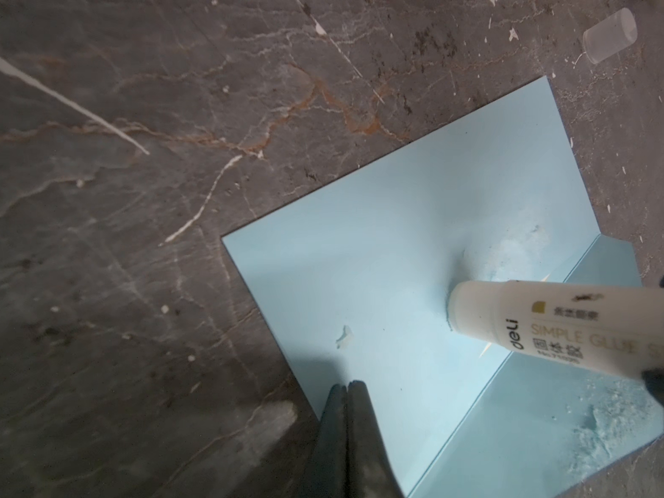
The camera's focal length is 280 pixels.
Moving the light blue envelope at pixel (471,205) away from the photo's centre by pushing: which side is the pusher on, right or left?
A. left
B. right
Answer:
A. left
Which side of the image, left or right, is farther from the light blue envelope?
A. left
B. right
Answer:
A. left
